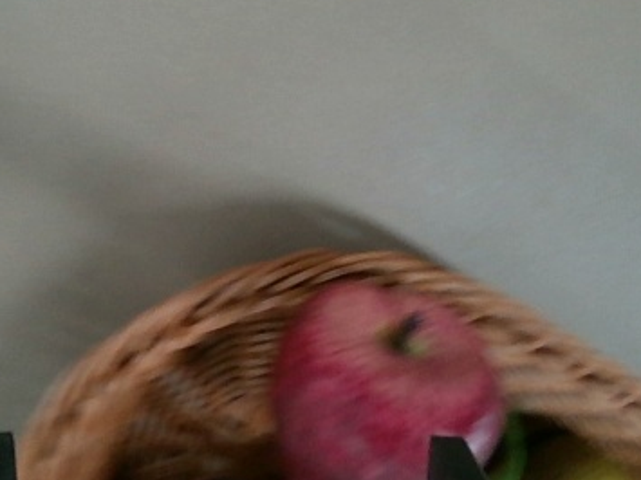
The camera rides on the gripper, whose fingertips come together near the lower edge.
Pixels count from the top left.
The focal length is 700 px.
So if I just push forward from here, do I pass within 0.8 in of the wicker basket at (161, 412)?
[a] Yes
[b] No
b

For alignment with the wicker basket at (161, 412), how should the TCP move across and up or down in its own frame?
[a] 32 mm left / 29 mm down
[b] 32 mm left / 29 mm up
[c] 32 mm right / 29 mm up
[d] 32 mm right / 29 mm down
a

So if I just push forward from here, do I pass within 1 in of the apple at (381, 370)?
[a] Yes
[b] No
b

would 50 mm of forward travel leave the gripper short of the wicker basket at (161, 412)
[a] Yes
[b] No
a

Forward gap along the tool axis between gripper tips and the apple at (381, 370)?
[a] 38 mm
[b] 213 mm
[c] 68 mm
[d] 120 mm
c

